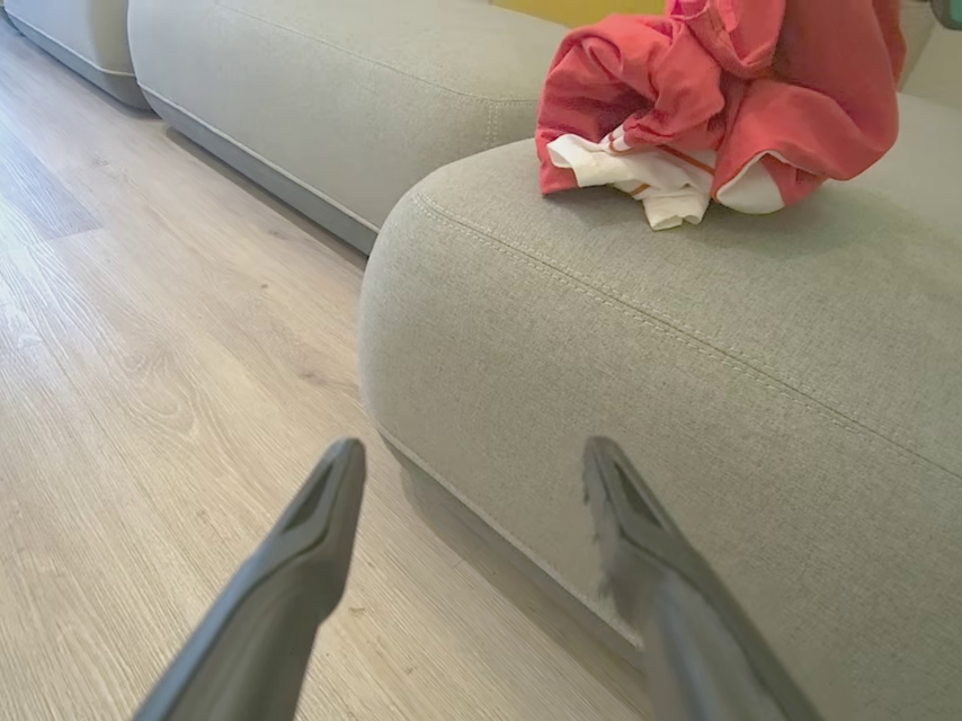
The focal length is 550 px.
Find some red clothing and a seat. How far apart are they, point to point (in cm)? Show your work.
Red clothing: pixel (729, 100), depth ≈ 32.1 cm
Seat: pixel (786, 394), depth ≈ 28.2 cm
Offset in the image plane ≈ 17.5 cm
Depth offset = 32.1 - 28.2 = 3.9 cm
Distance = sqrt(offset in the image plane^2 + depth offset^2) = sqrt(17.5^2 + 3.9^2) = 17.9 cm
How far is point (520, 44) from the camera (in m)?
0.808
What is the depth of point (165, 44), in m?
1.110
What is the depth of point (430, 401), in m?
0.442
